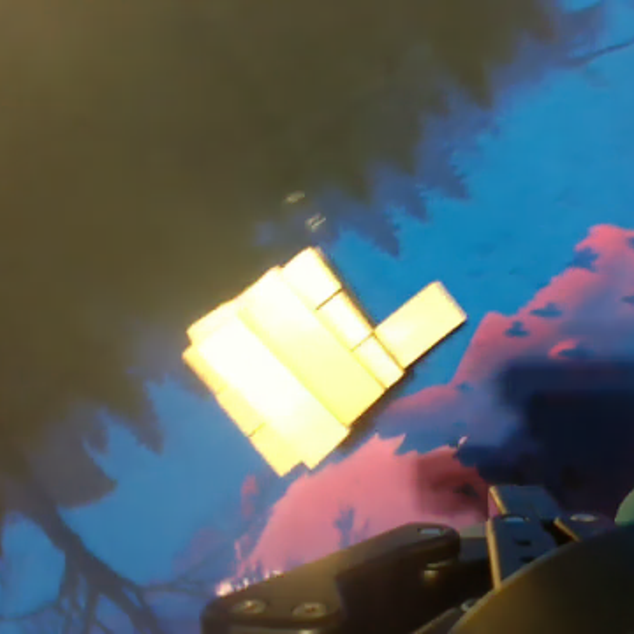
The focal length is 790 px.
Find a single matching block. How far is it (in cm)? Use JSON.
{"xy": [421, 324], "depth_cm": 40.2}
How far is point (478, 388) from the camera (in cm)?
44.3
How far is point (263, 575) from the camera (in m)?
0.450
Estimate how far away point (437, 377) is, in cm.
44.3
